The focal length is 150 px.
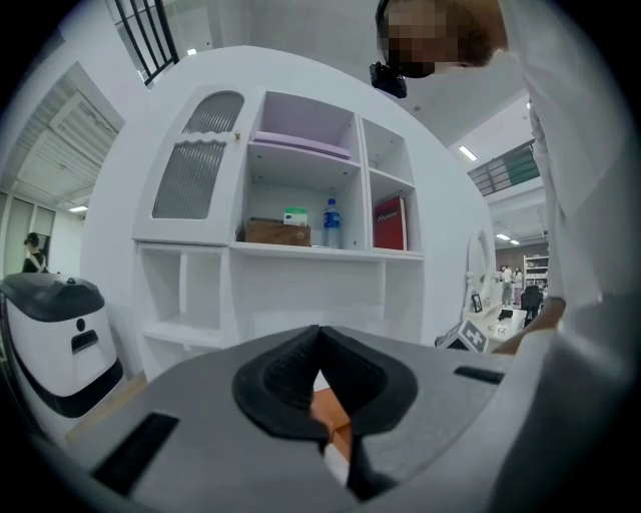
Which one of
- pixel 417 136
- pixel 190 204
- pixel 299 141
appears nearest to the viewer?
pixel 190 204

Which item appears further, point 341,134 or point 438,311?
point 438,311

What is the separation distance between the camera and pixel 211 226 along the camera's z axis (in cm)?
32.5

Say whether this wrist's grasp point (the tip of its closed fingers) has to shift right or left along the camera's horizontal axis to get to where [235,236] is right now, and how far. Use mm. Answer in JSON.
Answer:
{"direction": "left", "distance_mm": 254}

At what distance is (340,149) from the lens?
0.47 m

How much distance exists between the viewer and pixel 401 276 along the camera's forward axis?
0.68 meters

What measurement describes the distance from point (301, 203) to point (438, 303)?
1.05 m

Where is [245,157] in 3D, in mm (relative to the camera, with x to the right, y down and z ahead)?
(-228, -296, 392)

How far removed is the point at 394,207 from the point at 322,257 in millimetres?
416

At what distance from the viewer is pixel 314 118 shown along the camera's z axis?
1.832 feet

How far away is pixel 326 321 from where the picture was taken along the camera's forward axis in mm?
698

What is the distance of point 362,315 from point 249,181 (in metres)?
0.81

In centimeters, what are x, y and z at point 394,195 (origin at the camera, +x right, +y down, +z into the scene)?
(36.3, -28.3, 66.8)

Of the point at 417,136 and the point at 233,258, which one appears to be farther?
the point at 417,136

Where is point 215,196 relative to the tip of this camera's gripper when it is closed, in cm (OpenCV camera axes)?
(-27.7, -20.1, 22.2)

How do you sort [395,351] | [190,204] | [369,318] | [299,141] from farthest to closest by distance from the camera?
[369,318] → [299,141] → [190,204] → [395,351]

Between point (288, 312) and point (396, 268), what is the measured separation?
565mm

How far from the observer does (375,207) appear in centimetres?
76.6

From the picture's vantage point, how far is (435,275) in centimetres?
84.2

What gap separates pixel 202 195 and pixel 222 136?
0.667 feet

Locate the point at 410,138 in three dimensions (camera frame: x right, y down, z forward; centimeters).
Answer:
(76.5, -97.6, 98.0)

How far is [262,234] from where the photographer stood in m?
0.42

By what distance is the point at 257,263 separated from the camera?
64.1 centimetres

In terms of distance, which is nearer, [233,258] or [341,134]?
[233,258]

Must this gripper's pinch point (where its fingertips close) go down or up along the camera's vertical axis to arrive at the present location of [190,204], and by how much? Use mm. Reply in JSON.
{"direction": "up", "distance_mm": 182}

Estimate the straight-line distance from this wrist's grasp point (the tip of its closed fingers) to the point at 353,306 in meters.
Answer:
0.68

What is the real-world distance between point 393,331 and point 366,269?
1.187 feet
